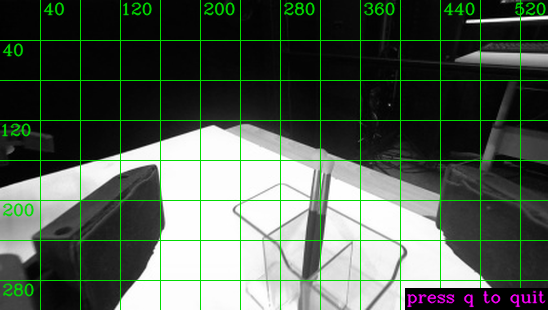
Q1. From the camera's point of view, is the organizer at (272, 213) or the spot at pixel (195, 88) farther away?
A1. spot at pixel (195, 88)

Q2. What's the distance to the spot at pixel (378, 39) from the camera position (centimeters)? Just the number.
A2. 180.7

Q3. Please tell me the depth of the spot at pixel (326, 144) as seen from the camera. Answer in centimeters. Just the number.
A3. 182.1

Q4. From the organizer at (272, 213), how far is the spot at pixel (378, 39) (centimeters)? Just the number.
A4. 185.8

